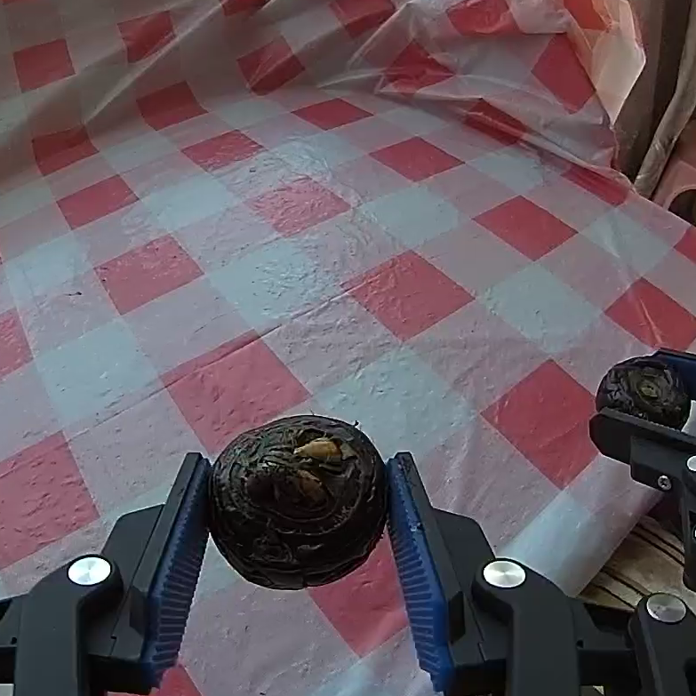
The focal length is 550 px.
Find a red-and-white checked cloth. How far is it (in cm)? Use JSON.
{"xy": [122, 212], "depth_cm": 38.2}
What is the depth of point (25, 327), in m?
0.304
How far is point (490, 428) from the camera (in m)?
0.244
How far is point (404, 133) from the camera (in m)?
0.443
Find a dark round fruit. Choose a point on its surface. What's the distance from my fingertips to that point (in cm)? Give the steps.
Where the fingertips would meet: pixel (299, 477), depth ≈ 13.1 cm
Dark round fruit: pixel (300, 489), depth ≈ 10.7 cm
Ahead = object depth - fingertip depth = 10.7 - 13.1 = -2.4 cm
Right of the fingertips ≈ 0.0 cm
Down from the fingertips ≈ -0.4 cm
Total distance = √(ahead² + right² + down²) = √((-2.4)² + 0.0² + (-0.4)²) = 2.4 cm
